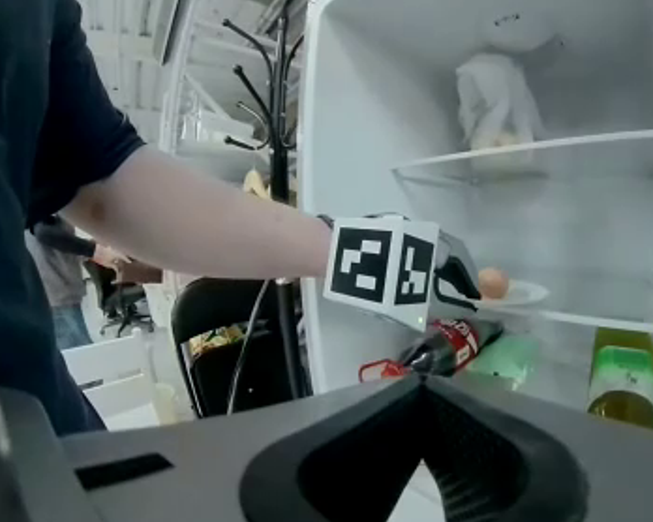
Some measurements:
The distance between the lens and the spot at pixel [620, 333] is 25.3 centimeters.
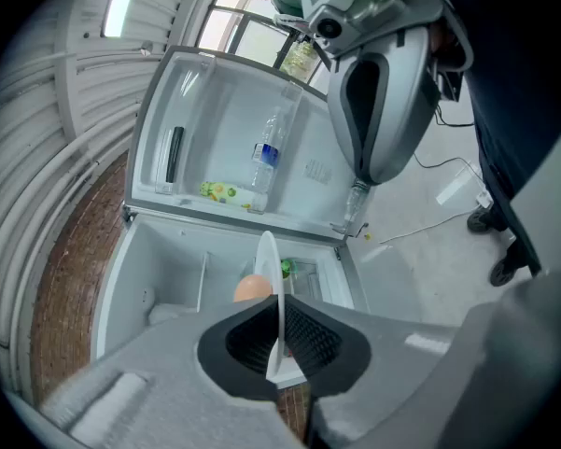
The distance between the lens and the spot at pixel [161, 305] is 40.6 centimeters.
